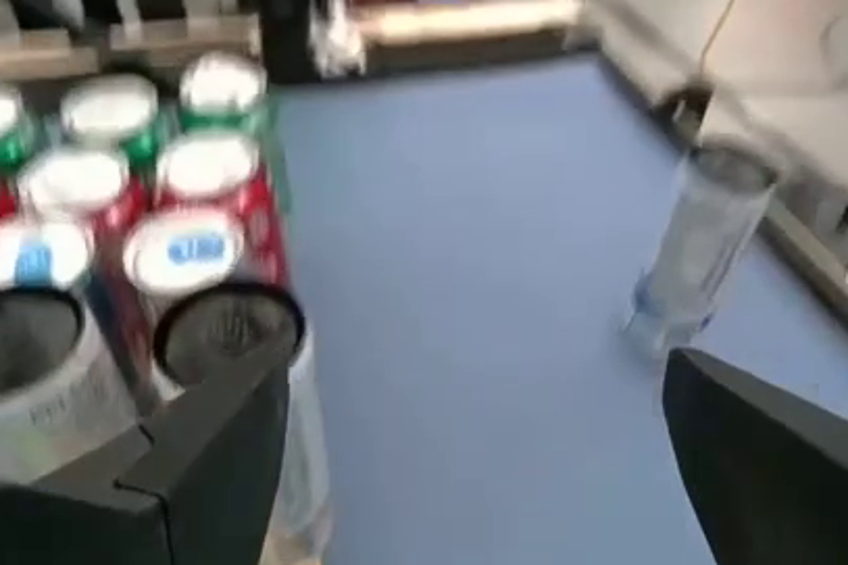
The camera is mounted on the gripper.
### If someone blew on the slim can near (28, 397) from the side facing the middle of the photo, which way would it drift in the image, left or right?
(1) right (2) left
(2)

### If the slim can near (28, 397) were pushed directly away from the centre of the photo, which way would it move in the image, left or right?
(1) right (2) left
(2)

